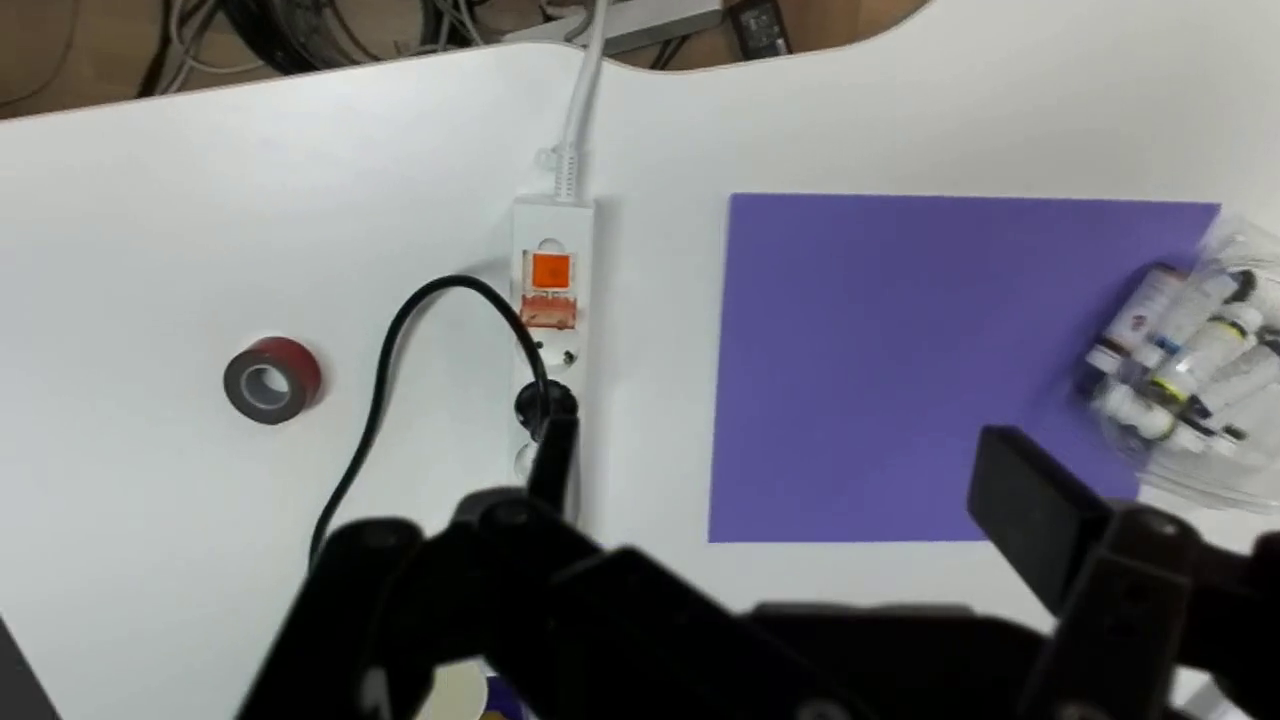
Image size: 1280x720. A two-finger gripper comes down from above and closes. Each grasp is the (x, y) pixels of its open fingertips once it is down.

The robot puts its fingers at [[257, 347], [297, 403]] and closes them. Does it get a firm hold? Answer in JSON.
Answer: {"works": false, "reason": "too_narrow"}

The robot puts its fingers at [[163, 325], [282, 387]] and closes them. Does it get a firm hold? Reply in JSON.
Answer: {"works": false, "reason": "finger_hits_object"}

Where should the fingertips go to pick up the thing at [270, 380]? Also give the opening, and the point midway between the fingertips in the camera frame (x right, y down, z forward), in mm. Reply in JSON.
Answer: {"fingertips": [[231, 337], [319, 414]], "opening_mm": 72, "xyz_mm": [-238, 9, 477]}

